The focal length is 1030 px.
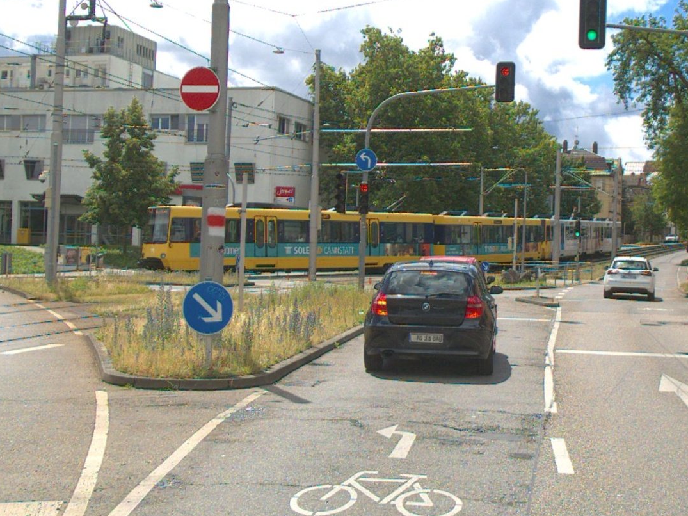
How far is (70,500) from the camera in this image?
657cm

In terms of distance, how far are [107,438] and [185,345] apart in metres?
5.16

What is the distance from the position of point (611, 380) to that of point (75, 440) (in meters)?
7.17

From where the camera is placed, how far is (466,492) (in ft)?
22.1

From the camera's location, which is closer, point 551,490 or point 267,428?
point 551,490

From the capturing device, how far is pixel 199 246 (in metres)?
51.6

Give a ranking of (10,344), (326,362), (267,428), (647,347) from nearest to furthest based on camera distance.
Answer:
(267,428) < (326,362) < (10,344) < (647,347)

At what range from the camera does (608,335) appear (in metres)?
20.2

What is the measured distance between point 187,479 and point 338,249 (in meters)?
50.4

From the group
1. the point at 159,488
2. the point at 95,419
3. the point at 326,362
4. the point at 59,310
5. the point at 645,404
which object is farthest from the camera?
the point at 59,310

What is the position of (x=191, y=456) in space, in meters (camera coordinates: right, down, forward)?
(-1.16, 1.43, 7.90)

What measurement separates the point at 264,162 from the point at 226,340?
65.6m

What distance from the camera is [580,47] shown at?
20.0 meters

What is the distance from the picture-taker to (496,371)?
1354cm

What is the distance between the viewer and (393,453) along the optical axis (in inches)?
318

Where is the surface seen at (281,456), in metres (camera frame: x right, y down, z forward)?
(-0.47, 1.44, 7.91)

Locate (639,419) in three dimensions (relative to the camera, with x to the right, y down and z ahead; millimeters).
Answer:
(2888, 1503, 10001)

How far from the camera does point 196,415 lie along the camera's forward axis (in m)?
9.76

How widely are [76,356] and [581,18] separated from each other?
1143cm

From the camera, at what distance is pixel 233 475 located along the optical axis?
24.0 ft

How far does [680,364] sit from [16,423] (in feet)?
32.0

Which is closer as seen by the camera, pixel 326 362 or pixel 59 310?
pixel 326 362

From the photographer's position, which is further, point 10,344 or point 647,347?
point 647,347
